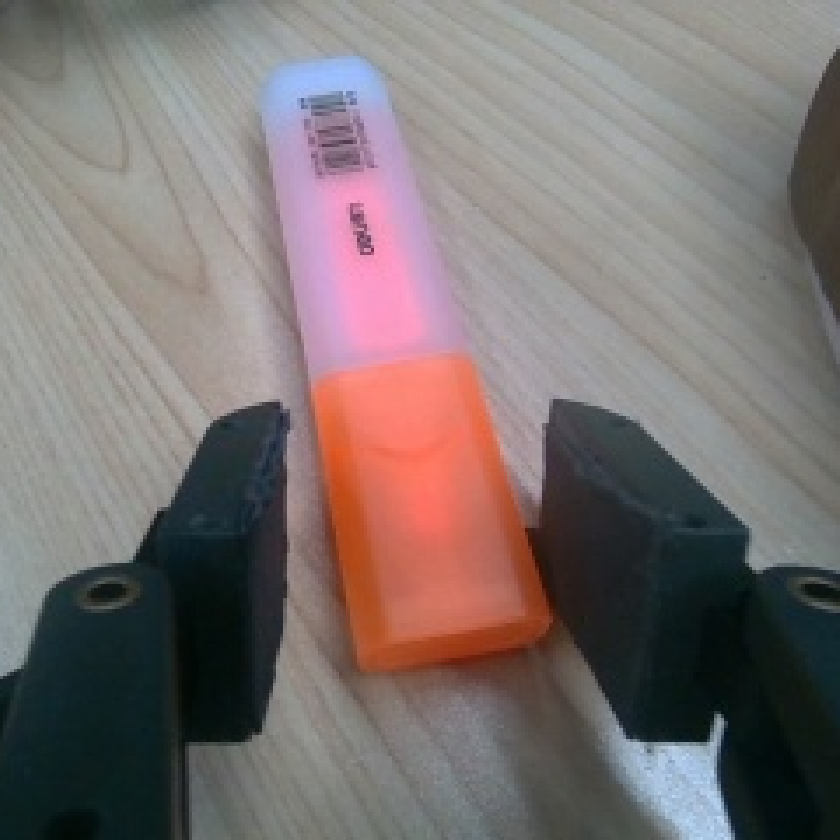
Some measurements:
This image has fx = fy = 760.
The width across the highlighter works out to 23 millimetres.
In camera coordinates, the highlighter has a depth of 94 millimetres.
